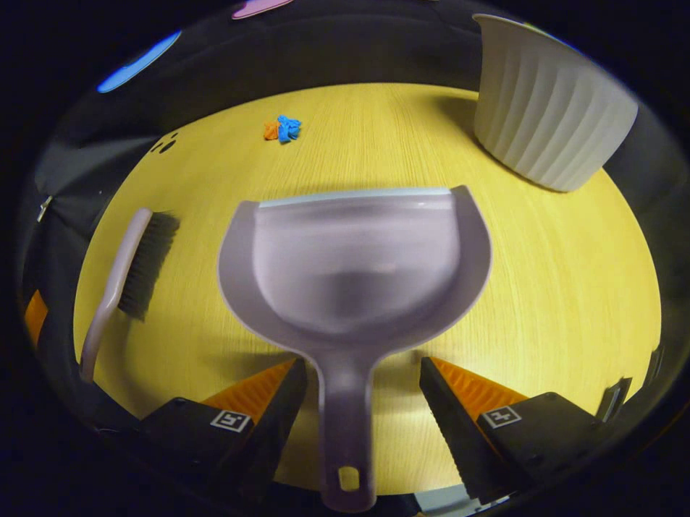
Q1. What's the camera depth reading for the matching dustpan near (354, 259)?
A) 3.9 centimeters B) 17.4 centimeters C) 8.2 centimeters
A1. B)

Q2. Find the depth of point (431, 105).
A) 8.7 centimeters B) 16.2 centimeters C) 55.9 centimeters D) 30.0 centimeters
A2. D)

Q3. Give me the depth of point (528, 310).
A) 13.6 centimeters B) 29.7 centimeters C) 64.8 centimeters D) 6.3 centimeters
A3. A)

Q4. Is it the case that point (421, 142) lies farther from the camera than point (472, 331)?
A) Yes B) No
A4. A)

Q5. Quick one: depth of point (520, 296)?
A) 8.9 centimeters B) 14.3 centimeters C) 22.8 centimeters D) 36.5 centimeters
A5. B)

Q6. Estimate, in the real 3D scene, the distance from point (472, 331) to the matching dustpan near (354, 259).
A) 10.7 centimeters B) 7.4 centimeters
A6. A)

